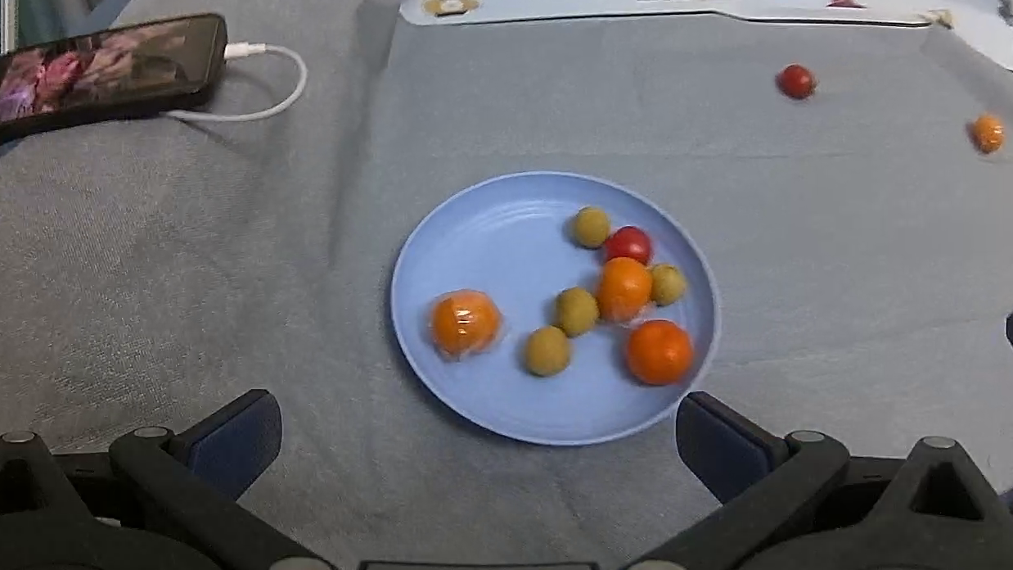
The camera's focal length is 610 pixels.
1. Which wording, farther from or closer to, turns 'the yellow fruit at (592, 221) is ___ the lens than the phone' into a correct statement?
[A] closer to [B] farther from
B
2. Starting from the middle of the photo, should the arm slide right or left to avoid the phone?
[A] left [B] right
B
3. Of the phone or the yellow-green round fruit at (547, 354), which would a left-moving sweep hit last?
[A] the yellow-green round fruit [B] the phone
B
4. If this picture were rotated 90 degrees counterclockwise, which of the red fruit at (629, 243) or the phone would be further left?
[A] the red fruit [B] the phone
B
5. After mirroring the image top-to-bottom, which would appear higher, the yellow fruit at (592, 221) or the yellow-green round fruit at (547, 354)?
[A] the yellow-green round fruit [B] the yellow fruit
A
